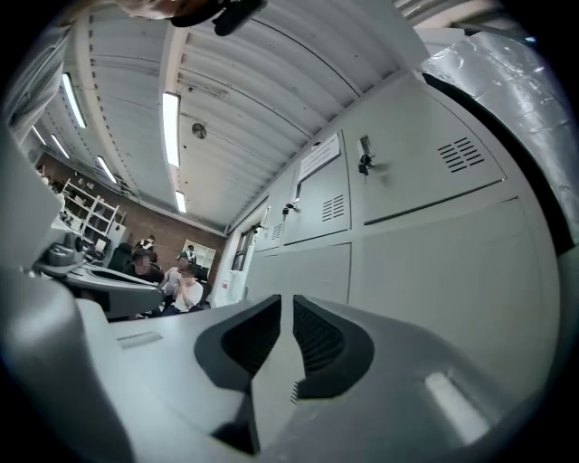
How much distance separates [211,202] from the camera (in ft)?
10.988

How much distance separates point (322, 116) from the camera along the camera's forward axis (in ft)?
4.039

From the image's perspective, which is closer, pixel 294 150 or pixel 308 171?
pixel 308 171

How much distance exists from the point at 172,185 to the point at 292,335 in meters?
3.564

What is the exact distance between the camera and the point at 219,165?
6.939ft

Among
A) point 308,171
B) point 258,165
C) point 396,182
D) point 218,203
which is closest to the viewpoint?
point 396,182

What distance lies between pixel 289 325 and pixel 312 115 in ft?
5.866

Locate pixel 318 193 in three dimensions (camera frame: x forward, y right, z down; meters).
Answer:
(0.417, 0.101, -0.109)

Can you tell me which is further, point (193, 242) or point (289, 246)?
point (193, 242)

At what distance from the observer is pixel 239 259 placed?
12.025ft

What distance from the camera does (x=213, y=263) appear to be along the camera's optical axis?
13.865 ft

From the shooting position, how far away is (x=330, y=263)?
11.06 inches

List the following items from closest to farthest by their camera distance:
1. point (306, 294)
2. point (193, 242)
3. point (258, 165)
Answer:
point (306, 294) → point (258, 165) → point (193, 242)

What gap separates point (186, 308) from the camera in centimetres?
137.9

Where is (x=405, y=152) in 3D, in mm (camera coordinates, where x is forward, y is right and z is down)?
(203, 241, -152)

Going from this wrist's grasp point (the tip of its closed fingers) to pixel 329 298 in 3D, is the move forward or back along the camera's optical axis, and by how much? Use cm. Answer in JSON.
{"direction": "forward", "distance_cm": 13.9}

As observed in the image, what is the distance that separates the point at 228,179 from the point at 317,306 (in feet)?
9.277

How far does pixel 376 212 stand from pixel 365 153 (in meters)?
0.178

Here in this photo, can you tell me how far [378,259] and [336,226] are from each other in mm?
129

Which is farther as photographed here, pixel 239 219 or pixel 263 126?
pixel 239 219

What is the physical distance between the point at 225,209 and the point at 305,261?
3.788 metres

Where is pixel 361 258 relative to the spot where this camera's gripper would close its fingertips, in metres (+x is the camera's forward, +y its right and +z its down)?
(0.120, 0.142, 0.003)

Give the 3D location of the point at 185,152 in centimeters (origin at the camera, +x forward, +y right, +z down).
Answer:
(185.7, -174.9, -129.9)

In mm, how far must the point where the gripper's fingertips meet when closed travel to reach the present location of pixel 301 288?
241

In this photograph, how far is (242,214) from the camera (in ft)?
11.539

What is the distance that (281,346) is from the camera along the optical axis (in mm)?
284

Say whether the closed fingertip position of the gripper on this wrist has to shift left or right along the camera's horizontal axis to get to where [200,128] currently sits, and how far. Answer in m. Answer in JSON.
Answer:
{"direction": "left", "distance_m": 0.909}
